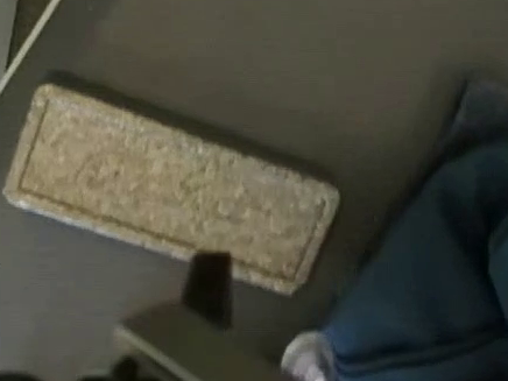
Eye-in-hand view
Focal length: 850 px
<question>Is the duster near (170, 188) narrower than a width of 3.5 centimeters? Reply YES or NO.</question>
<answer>NO.</answer>
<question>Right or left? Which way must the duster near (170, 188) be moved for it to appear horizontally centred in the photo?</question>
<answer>Right.</answer>
